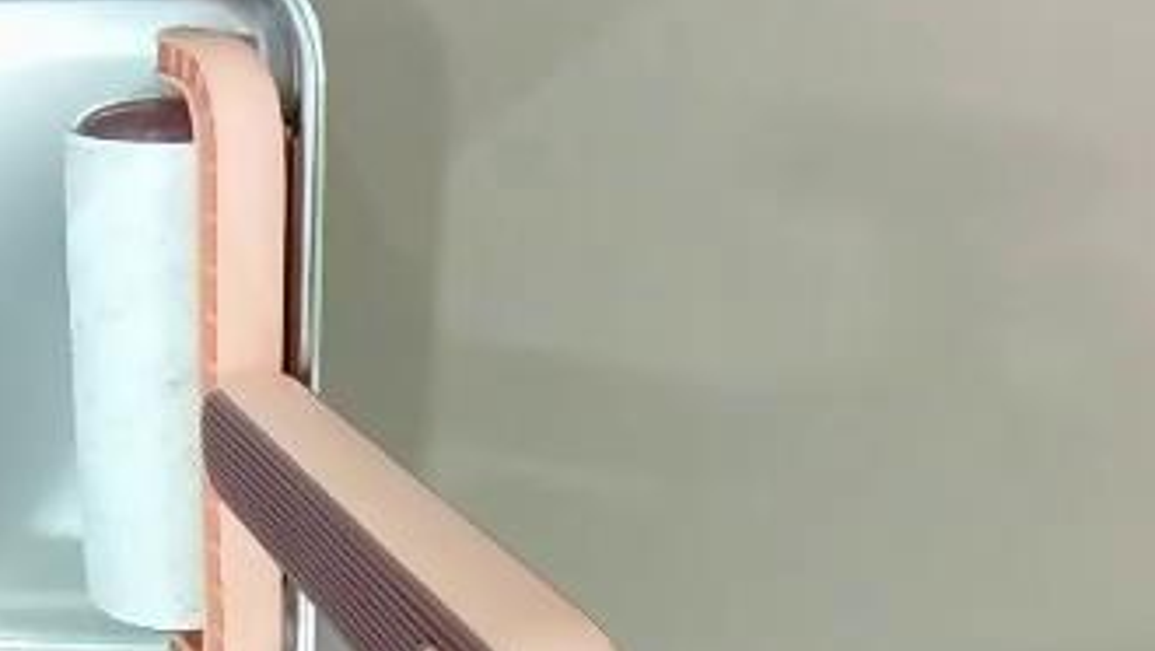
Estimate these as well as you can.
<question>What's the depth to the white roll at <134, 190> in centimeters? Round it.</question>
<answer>approximately 22 cm</answer>
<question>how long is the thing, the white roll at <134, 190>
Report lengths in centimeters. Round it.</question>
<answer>approximately 10 cm</answer>
